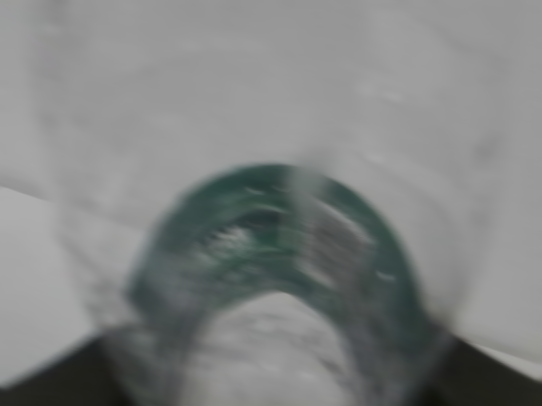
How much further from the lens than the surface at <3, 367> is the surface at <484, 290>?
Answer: 14.6 cm
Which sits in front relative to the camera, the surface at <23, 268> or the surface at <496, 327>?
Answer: The surface at <23, 268>
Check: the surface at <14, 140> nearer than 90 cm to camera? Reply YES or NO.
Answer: YES
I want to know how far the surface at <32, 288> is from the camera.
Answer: 33.3 cm
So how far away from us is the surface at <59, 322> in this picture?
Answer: 30.9 cm
